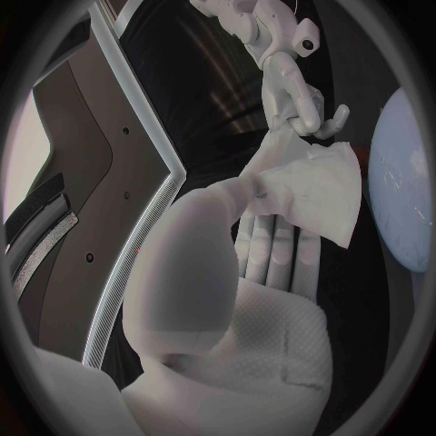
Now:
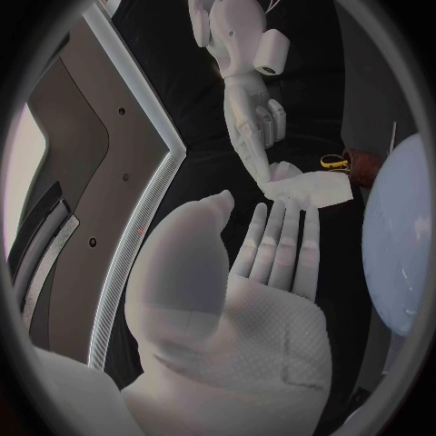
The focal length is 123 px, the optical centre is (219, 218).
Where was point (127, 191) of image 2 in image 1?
[127, 209]
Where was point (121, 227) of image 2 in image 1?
[119, 246]
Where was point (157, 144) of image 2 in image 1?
[159, 167]
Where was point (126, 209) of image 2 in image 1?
[126, 228]
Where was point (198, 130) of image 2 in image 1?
[198, 154]
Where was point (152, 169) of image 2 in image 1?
[153, 190]
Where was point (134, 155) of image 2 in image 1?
[136, 175]
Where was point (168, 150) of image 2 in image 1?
[169, 172]
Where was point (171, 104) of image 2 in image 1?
[173, 128]
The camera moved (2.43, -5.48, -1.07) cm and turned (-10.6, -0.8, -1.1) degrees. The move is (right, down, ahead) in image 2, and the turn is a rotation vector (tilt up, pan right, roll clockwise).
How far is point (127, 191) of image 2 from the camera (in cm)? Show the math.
Match in image 1: (127, 209)
Lens distortion: too large to triangulate
Depth by eye ≈ 99.1 cm
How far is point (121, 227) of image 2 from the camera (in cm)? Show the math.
Match in image 1: (119, 246)
Lens distortion: too large to triangulate
Depth by eye ≈ 97.5 cm
